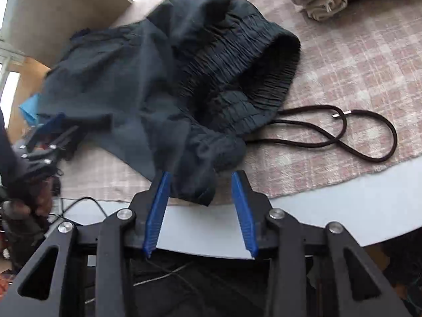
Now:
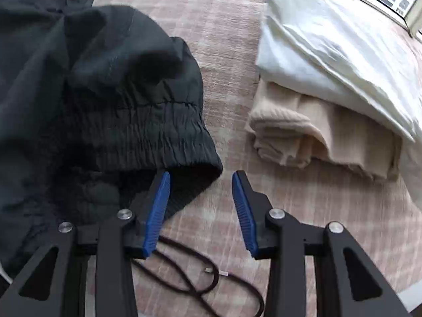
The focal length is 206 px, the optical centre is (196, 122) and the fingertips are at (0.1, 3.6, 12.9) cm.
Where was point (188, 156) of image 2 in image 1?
[269, 37]
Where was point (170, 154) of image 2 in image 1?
[258, 44]
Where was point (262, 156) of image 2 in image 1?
[317, 18]
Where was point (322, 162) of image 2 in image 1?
[361, 0]
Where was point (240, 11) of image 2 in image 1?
out of view
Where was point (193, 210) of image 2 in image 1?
[299, 78]
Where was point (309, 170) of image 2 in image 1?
[358, 11]
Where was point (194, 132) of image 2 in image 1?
[264, 25]
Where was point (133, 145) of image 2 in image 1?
[235, 55]
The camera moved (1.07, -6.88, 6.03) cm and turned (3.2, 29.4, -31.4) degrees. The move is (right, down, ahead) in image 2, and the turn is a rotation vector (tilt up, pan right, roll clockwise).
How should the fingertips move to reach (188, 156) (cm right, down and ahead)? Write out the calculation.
In image 1: (269, 37)
Lens distortion: large, but it has little effect on this depth
With the camera's turn undone = (269, 37) rotated by (-3.2, -29.4, 31.4) degrees = (192, 75)
Parallax in y = 75 − 156 = -81 px
Pixels from centre = 75 − 122 = -47 px
Depth = (focal length × move down − pixels from centre × move ahead) ÷ parallax = (206 × (-6.88) − (-47) × 6.03) ÷ (-81) = (-1417.28 − (-283.41)) ÷ (-81) = -1133.87 ÷ (-81) = 14.0 cm
Right of the camera = (x − centre x) × depth ÷ focal length = (188 − 196) × 14.0 ÷ 206 = -0.5 cm
Down from the camera = (y − centre y) × depth ÷ focal length = (156 − 122) × 14.0 ÷ 206 = 2.3 cm
From the fingertips = (right, down, depth) − fingertips = (-0.5, 2.3, 14.0) − (0.1, 3.6, 12.9) = (-0.6, -1.3, 1.1) cm
Would closing now pinch that exact spot? maybe
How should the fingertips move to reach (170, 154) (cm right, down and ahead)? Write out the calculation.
In image 1: (258, 44)
Lens distortion: large, but it has little effect on this depth
With the camera's turn undone = (258, 44) rotated by (-3.2, -29.4, 31.4) degrees = (181, 74)
Parallax in y = 74 − 154 = -80 px
Pixels from centre = 74 − 122 = -48 px
Depth = (focal length × move down − pixels from centre × move ahead) ÷ parallax = (206 × (-6.88) − (-48) × 6.03) ÷ (-80) = (-1417.28 − (-289.44)) ÷ (-80) = -1127.84 ÷ (-80) = 14.1 cm
Right of the camera = (x − centre x) × depth ÷ focal length = (170 − 196) × 14.1 ÷ 206 = -1.8 cm
Down from the camera = (y − centre y) × depth ÷ focal length = (154 − 122) × 14.1 ÷ 206 = 2.2 cm
From the fingertips = (right, down, depth) − fingertips = (-1.8, 2.2, 14.1) − (0.1, 3.6, 12.9) = (-1.9, -1.4, 1.2) cm
Would closing now pinch that exact spot? no
